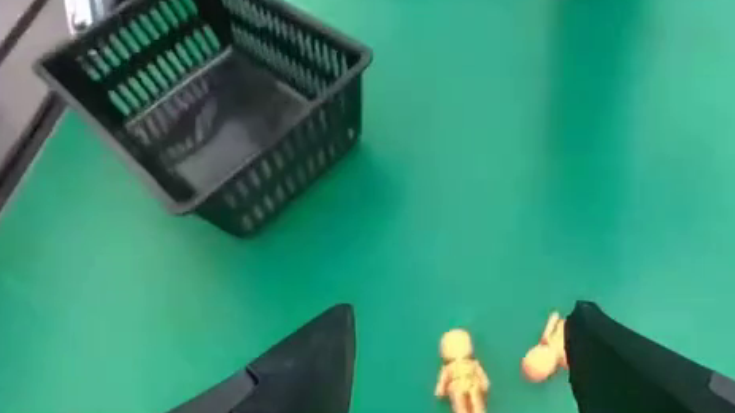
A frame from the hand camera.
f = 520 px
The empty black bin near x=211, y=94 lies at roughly 33 centimeters from the camera.
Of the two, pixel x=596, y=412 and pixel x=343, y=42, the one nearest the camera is pixel x=596, y=412.
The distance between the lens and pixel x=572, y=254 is 22 centimeters.
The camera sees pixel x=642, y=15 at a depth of 30 centimeters.
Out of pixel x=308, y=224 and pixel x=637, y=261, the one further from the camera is pixel x=308, y=224.
